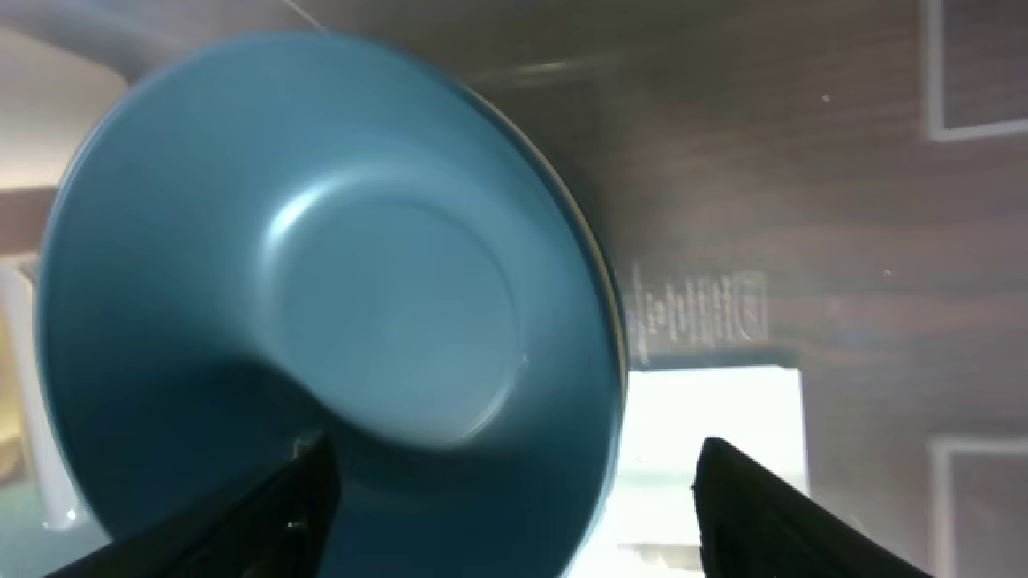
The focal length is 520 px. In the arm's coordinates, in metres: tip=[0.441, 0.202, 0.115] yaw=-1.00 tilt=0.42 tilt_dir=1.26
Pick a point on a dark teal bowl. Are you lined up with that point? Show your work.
Dark teal bowl: at (326, 270)
Where the gripper would land: (590, 343)
Gap right in the picture ≈ -0.097 m
Gap up in the picture ≈ 0.029 m
Picture right, in the arm's axes = (cos(yaw), sin(yaw)) = (cos(-1.00), sin(-1.00)) = (0.540, -0.841)
Picture up, in the arm's axes = (-sin(yaw), cos(yaw)) = (0.841, 0.540)
Move = gap right · picture right + gap up · picture up = -0.097 · (0.540, -0.841) + 0.029 · (0.841, 0.540) = (-0.028, 0.097) m
New position = tip + move = (0.441, 0.202) + (-0.028, 0.097) = (0.413, 0.299) m
Distance to move = √((-0.028)² + 0.097²) = 0.101 m
Lined up (within 0.02 m)? 0.101 ≥ 0.02, so no
